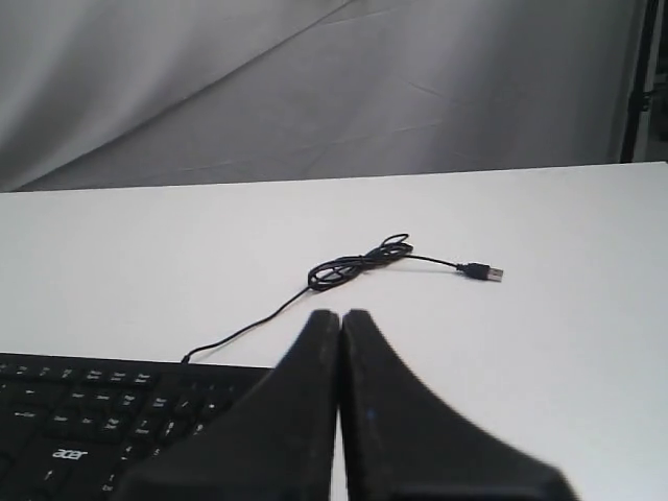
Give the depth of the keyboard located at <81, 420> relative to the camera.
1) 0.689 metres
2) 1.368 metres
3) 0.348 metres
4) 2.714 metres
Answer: 3
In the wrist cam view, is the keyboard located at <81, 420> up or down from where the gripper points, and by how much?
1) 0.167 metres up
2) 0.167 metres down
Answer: 2
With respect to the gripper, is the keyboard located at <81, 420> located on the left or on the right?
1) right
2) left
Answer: 2
